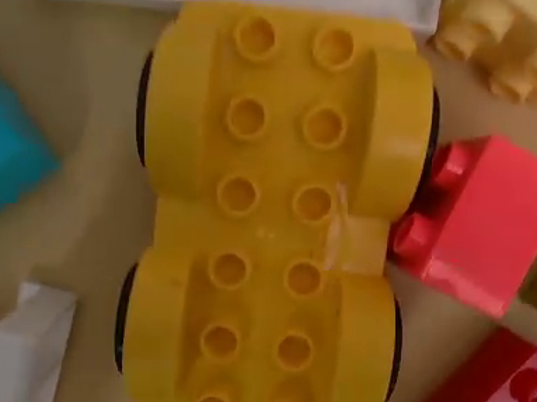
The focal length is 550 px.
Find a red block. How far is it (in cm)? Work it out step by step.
Position in the image: (470, 237)
Edges: (439, 289), (516, 148)
Apparent size = √((516 − 439)² + (289 − 148)²) = 161 px
Real size ≈ 3.3 cm
Distance from the camera = focal length × real size / apparent size = 550 × 3.3 / 161 = 11.3 cm
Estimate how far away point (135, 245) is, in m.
0.144
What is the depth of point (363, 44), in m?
0.117
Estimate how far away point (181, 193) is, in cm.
12.1
